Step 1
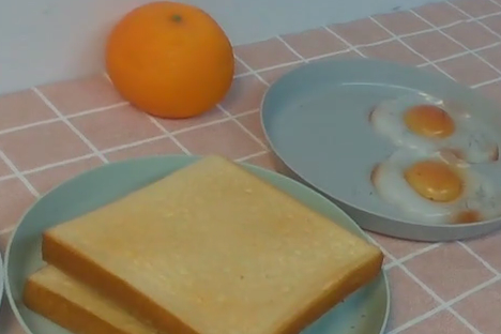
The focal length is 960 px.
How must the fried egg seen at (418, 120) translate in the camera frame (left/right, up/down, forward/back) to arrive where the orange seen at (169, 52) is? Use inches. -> left: 6.6 inches, up: 1.3 inches, back: 4.3 inches
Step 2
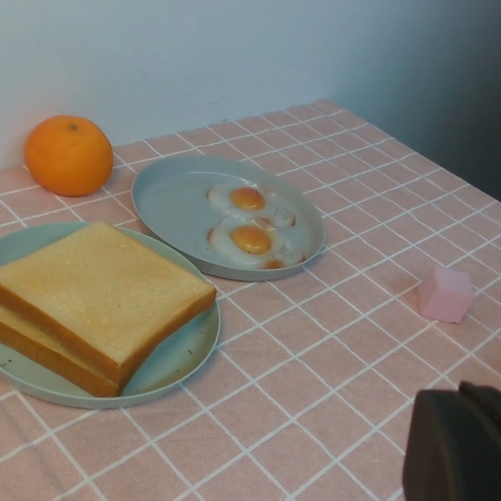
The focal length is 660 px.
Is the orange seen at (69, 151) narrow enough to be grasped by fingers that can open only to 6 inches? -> yes
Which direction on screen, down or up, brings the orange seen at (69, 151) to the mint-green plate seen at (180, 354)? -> down
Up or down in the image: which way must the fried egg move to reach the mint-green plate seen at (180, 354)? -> down
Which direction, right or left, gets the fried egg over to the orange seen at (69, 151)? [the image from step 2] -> left
